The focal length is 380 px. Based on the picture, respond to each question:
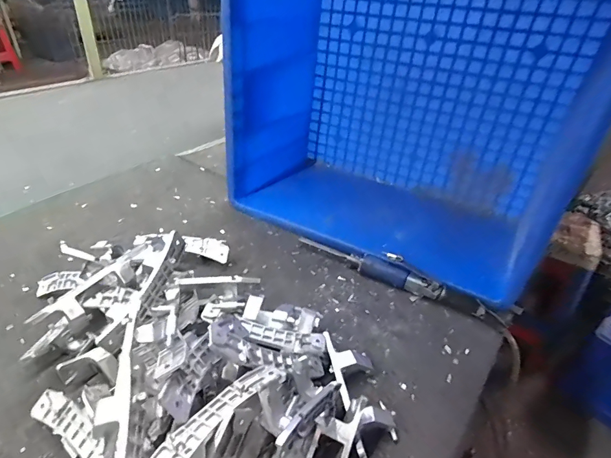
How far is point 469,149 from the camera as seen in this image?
0.806 meters

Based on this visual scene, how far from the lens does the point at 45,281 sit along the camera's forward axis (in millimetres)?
535

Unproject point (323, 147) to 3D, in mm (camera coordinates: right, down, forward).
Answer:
(43, -197, 952)

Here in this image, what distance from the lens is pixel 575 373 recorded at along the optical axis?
4.309ft

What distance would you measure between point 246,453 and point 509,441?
4.570ft

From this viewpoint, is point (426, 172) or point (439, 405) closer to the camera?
point (439, 405)

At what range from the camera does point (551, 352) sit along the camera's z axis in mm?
1332

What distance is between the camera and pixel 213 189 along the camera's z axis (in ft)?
2.692

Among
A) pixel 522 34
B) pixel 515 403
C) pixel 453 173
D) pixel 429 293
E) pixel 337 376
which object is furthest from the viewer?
pixel 515 403

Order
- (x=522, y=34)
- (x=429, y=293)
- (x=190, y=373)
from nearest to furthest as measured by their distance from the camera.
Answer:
(x=190, y=373), (x=429, y=293), (x=522, y=34)

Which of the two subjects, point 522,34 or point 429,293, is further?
point 522,34

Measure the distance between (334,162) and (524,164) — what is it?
0.400m

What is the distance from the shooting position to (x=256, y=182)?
829 mm

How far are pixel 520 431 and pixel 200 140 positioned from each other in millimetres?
1466

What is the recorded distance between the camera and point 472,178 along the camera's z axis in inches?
32.62

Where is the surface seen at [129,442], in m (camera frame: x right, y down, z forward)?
(-0.126, 0.153, 0.259)

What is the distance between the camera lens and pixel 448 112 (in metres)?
0.789

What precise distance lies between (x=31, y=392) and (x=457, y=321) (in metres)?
0.564

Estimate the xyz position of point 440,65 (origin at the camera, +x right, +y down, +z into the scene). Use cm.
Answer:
(25.3, -30.6, 75.8)

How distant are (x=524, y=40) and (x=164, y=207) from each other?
703 millimetres

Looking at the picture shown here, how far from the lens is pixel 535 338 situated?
53.27 inches

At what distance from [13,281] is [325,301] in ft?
1.562

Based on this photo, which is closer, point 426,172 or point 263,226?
point 263,226
